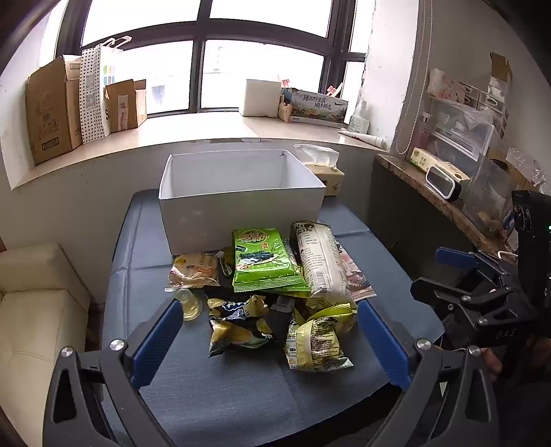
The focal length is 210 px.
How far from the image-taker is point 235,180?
0.52m

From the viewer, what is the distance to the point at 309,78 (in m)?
0.94

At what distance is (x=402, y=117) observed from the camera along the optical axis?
62.1 centimetres

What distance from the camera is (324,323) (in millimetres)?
232

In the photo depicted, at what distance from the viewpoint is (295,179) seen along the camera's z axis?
48.2cm

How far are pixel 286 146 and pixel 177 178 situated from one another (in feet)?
1.08

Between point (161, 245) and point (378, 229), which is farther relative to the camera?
point (378, 229)

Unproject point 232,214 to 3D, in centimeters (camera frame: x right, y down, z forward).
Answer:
(-6.5, -3.9, 34.2)

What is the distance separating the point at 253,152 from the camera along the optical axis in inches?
19.14

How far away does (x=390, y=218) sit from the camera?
1022 mm

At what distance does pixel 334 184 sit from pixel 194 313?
1.608 ft

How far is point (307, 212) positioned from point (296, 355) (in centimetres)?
25.7

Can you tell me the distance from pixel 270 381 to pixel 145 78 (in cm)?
122.3

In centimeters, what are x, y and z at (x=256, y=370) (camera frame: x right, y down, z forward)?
(-2.0, 16.9, 23.3)

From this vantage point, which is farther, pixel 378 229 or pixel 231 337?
pixel 378 229

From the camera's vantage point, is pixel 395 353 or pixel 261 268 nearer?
pixel 395 353

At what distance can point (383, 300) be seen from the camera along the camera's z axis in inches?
13.34
